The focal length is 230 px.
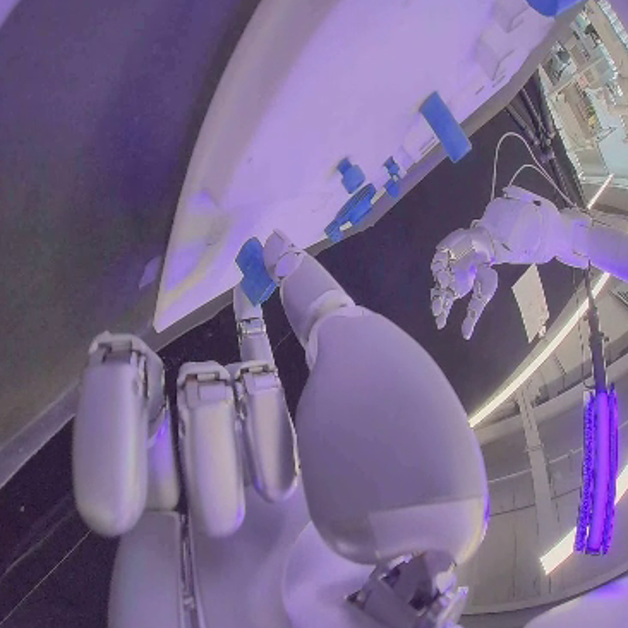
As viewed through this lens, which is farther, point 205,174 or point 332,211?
point 332,211

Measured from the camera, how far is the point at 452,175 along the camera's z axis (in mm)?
697

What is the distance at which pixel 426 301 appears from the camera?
1045 millimetres

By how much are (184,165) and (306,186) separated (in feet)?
0.211

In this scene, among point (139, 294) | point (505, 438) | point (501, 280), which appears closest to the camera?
point (139, 294)

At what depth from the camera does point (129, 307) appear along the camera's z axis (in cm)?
10.8

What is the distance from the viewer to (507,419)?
86.33 inches

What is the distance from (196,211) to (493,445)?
3450 mm

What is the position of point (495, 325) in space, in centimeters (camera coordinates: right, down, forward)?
(97.8, 3.0, 103.2)

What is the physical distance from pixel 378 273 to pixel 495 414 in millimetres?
2564

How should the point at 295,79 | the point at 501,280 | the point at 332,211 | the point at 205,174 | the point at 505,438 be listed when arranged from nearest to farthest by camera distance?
1. the point at 295,79
2. the point at 205,174
3. the point at 332,211
4. the point at 501,280
5. the point at 505,438

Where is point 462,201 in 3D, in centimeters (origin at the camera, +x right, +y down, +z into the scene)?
(53.2, -33.2, 70.7)

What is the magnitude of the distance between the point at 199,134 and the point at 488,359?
142.9 centimetres

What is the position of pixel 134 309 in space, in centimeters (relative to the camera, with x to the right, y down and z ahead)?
(-10.7, -0.4, 11.3)

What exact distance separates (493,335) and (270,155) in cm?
138.8

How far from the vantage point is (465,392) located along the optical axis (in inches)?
43.14

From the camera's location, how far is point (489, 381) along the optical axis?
3.521 feet

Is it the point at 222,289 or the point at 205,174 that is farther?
the point at 222,289

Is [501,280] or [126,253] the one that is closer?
[126,253]

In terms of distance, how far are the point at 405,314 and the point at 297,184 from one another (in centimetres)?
105.9

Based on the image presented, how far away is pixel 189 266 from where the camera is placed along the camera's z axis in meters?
0.122

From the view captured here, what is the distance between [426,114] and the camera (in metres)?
0.117

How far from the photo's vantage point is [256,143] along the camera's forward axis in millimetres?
63
